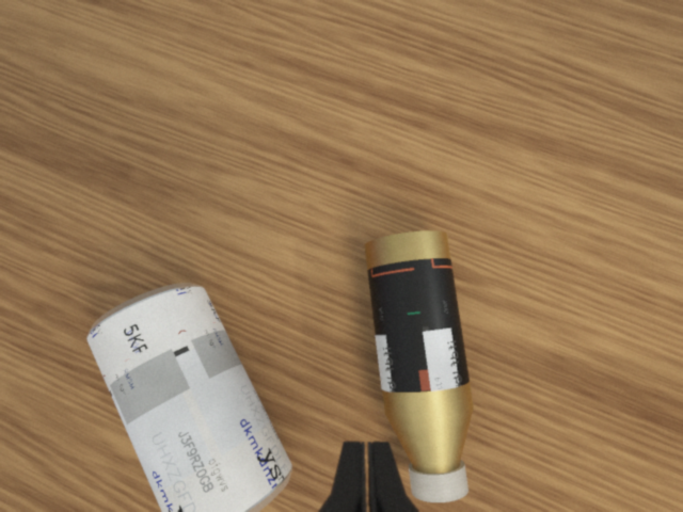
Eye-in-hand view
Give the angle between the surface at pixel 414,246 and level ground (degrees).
5
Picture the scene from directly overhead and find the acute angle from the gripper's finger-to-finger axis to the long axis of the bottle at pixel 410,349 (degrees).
83
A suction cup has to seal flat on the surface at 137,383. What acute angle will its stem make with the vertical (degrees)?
8
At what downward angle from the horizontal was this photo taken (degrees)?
81
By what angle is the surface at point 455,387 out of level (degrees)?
33
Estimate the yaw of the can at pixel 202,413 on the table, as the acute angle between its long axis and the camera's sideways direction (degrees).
61
